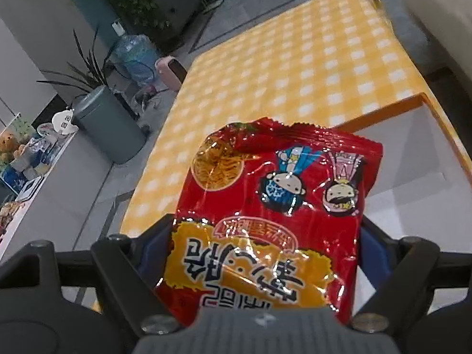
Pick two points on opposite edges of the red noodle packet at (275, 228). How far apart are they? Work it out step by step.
Physical size ≈ 6.3 cm
Edge pixels: (176, 209), (358, 244)
Size in pixels = √((358 − 176)² + (244 − 209)²) = 185 px
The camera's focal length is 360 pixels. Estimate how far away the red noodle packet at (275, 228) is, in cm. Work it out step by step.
Distance from the camera = focal length × physical size ÷ size in pixels = 360 × 6.3 ÷ 185 = 12.3 cm
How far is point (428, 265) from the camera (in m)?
0.07
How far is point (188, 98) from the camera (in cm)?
91.3
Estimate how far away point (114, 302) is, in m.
0.06
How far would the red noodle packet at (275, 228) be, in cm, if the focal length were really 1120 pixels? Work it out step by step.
Distance from the camera = focal length × physical size ÷ size in pixels = 1120 × 6.3 ÷ 185 = 38.1 cm
